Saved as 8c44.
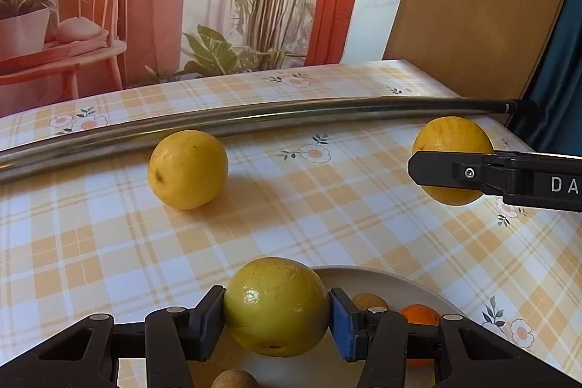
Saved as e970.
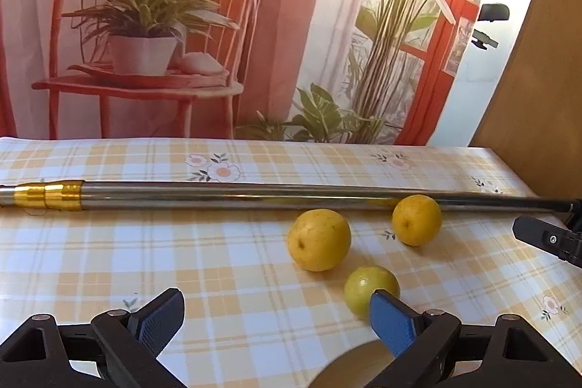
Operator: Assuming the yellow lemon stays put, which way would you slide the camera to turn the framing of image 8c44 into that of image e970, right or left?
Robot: left
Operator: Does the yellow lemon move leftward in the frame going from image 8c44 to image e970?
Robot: no
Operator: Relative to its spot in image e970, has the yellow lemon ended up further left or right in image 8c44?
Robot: left
